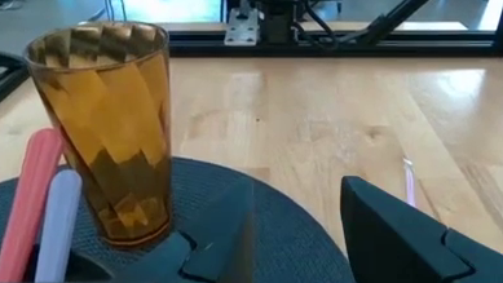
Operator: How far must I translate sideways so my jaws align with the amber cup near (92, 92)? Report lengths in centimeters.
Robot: Seen from the wrist camera, the amber cup near (92, 92) is offset from the fingertips by 10.6 cm to the left.
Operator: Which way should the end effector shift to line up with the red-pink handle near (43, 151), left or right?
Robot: Aligning the TCP with the red-pink handle near (43, 151) requires a shift to the left.
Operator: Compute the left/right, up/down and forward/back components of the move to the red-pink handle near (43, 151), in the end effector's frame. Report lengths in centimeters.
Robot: Measured from the fingertips in the end effector's frame, the red-pink handle near (43, 151) lies 13.3 cm to the left, 4.5 cm down and 12.2 cm forward.
